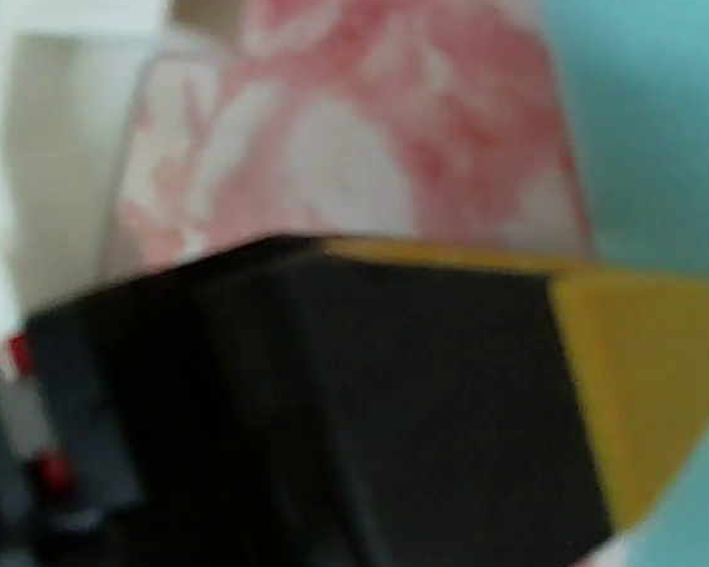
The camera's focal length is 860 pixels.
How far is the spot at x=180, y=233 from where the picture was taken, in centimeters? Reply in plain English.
Looking through the camera, the spot at x=180, y=233 is about 30.1 cm away.

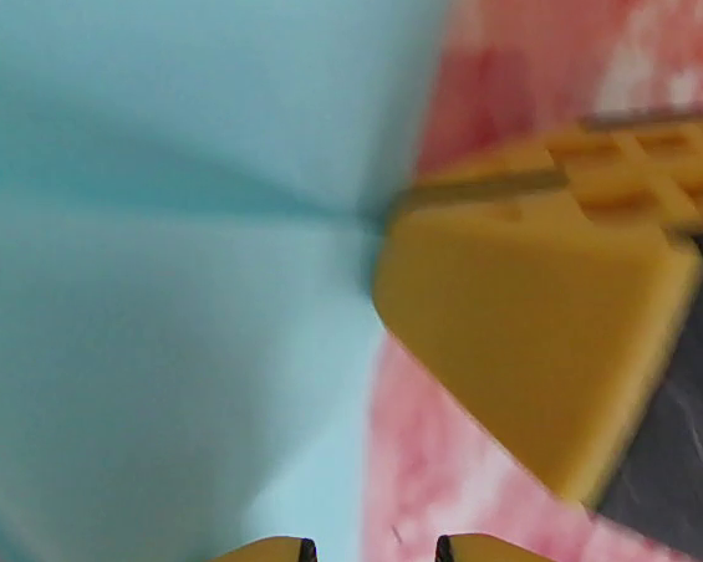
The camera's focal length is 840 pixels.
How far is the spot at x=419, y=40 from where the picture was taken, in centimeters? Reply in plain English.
Looking through the camera, the spot at x=419, y=40 is about 11.1 cm away.

